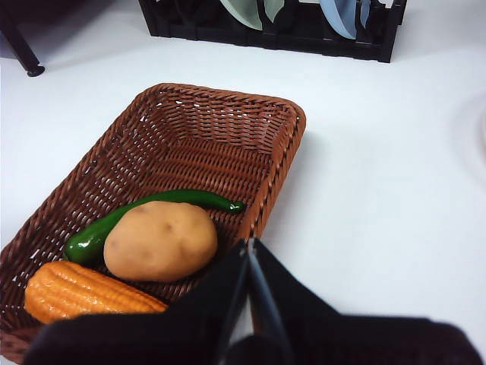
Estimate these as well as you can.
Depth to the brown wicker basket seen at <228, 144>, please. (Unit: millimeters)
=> 395 millimeters
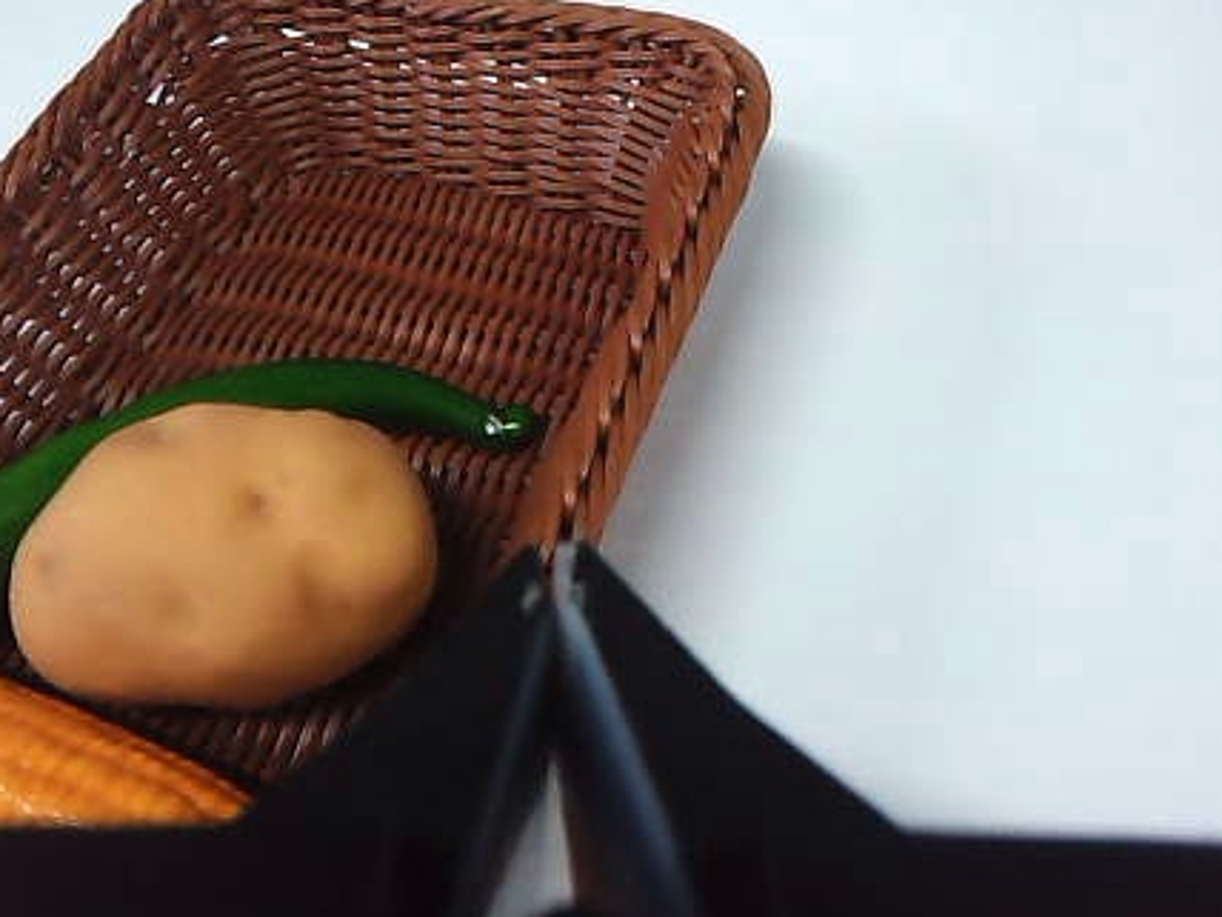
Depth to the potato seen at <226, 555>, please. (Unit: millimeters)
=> 259 millimeters
